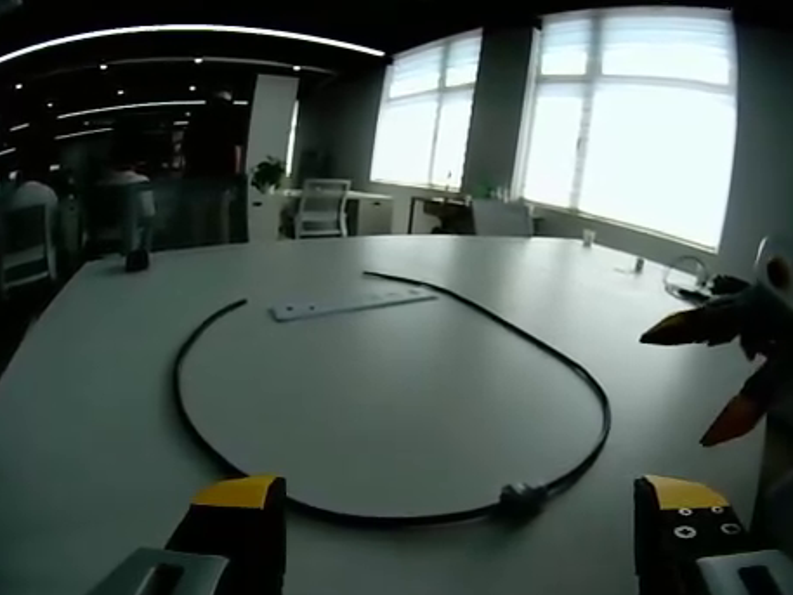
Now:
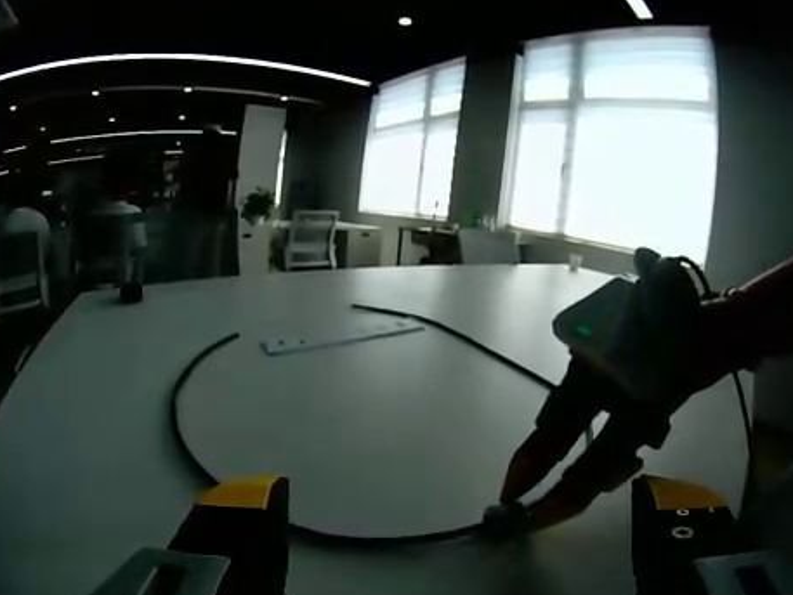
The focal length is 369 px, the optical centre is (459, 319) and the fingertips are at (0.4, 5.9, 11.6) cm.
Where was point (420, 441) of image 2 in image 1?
[430, 414]
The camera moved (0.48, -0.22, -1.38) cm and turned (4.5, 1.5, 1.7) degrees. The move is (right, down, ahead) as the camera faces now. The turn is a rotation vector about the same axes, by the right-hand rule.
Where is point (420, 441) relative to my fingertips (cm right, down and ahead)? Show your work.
Match in image 1: (430, 414)
Lens distortion: small
With the camera's turn undone = (430, 414) rotated by (-4.5, -1.5, -1.7) degrees = (423, 447)
Parallax in y = 447 - 441 = 6 px, too small to triangulate
Depth: about 34.6 cm
Right of the camera: about -3.8 cm
Down from the camera: about 12.0 cm
From the fingertips = (right, down, depth) - fingertips = (-3.8, 12.0, 34.6) - (0.4, 5.9, 11.6) = (-4.2, 6.1, 23.0) cm
Between the fingers? no
